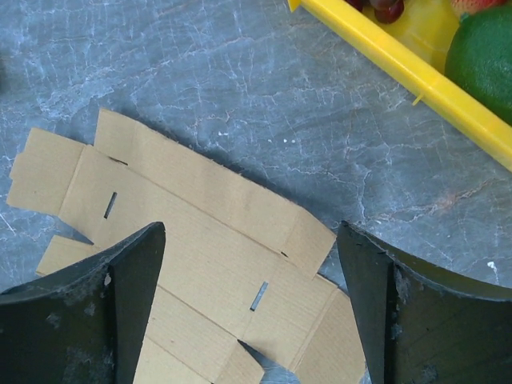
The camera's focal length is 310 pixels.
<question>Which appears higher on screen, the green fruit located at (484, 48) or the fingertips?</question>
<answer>the green fruit located at (484, 48)</answer>
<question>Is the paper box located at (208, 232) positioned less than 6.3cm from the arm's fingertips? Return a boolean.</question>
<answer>false</answer>
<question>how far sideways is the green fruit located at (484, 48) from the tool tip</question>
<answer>right 14.0cm</answer>
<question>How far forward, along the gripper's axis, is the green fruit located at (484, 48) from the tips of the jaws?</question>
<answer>10.0cm</answer>
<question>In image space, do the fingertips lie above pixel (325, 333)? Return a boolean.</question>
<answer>true</answer>
